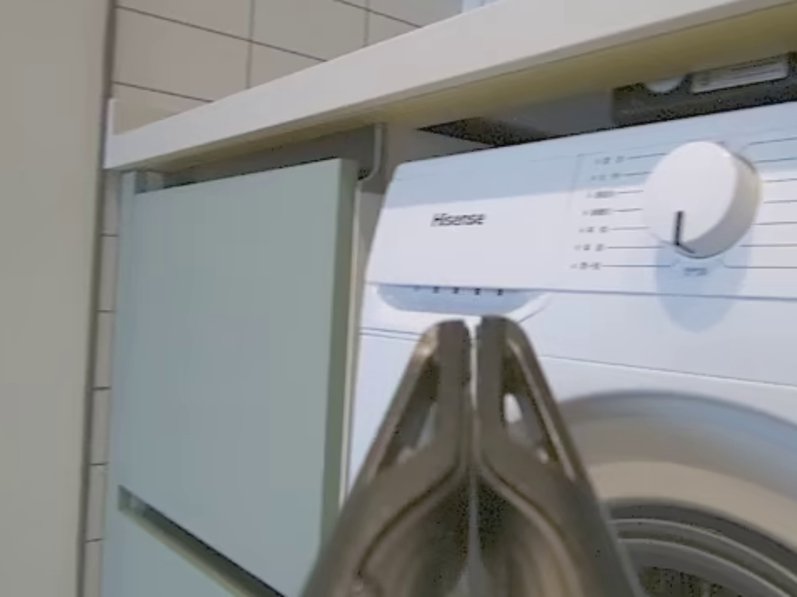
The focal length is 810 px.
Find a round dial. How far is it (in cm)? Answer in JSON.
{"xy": [697, 199], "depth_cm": 40.1}
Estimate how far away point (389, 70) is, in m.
0.659
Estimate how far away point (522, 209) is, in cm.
52.0
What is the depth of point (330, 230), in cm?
68.4
